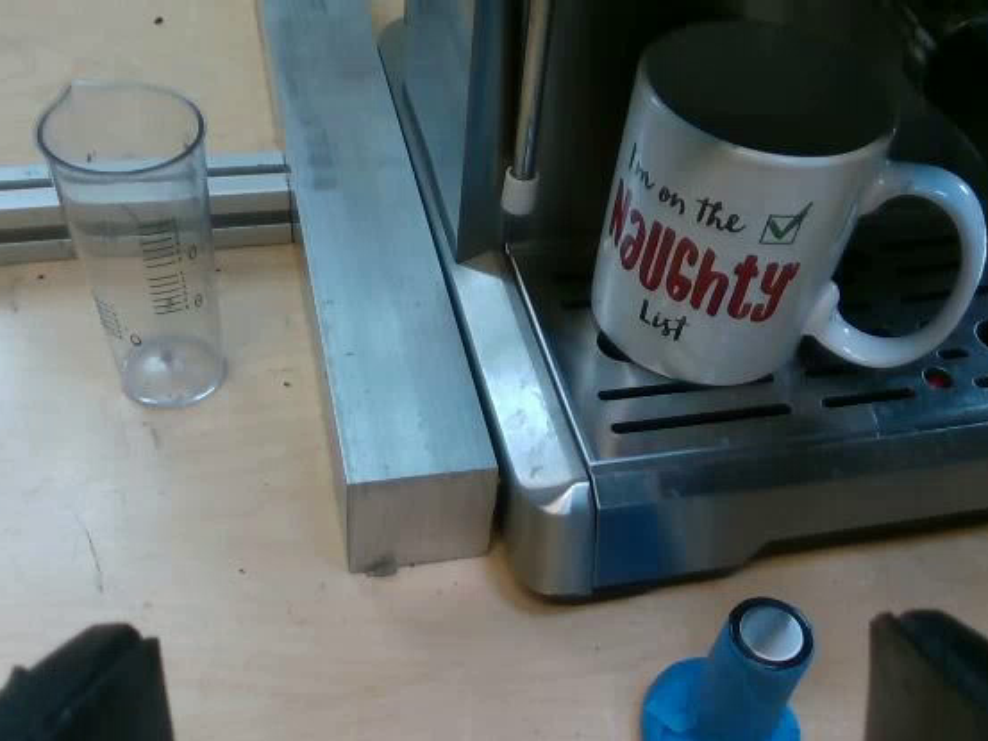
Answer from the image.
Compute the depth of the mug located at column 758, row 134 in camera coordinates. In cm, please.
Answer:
36.0 centimeters
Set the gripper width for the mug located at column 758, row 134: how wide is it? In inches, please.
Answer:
4.7 inches
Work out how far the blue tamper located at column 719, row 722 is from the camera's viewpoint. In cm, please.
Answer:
32.8 centimeters
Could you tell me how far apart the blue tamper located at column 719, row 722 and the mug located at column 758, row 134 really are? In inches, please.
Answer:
7.5 inches
